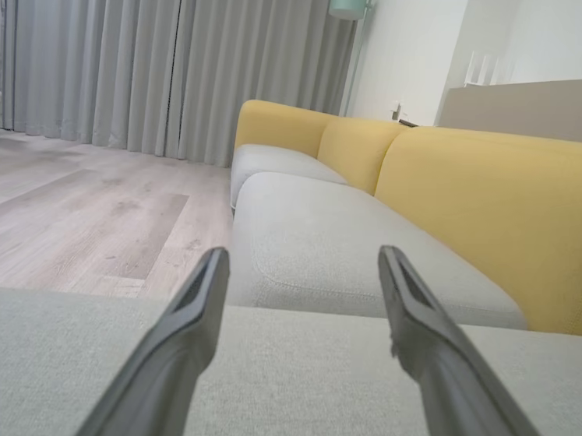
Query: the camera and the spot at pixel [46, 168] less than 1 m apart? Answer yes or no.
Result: no
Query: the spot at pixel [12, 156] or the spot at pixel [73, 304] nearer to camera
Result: the spot at pixel [73, 304]
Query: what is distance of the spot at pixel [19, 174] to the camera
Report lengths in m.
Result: 2.13 m
